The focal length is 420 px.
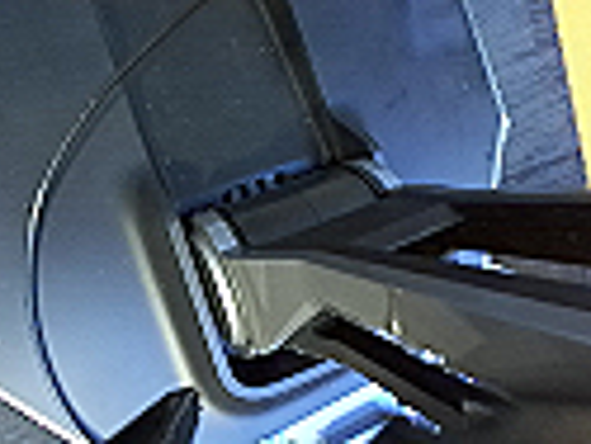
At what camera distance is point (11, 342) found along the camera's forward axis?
32.4 cm

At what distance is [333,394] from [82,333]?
24.7 centimetres

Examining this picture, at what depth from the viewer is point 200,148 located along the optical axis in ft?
1.401

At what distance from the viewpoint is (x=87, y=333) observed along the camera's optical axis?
1.136 ft

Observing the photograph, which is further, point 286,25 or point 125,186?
point 286,25

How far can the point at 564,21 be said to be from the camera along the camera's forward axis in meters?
1.056

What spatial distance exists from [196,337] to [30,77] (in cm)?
26.9

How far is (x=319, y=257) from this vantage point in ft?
0.755

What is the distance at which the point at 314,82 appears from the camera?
0.460 m

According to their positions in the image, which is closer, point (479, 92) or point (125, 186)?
point (125, 186)

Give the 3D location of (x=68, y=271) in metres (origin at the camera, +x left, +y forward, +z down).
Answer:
(0.195, 0.345, 0.043)

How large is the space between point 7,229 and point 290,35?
1.117 feet

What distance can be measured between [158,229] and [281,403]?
0.670ft

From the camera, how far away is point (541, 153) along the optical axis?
104.3cm

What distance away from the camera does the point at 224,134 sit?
17.28 inches

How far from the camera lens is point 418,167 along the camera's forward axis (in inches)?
19.60

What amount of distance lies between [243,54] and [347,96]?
0.401 ft

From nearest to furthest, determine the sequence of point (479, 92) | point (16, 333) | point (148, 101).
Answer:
1. point (16, 333)
2. point (148, 101)
3. point (479, 92)

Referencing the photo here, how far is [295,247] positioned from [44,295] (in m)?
0.233

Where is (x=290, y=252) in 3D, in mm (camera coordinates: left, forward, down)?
(3, 247, 18)

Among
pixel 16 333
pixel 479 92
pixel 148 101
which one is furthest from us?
pixel 479 92

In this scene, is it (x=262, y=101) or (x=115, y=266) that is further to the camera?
(x=262, y=101)

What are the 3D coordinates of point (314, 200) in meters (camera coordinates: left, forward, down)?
(-0.015, 0.353, -0.017)
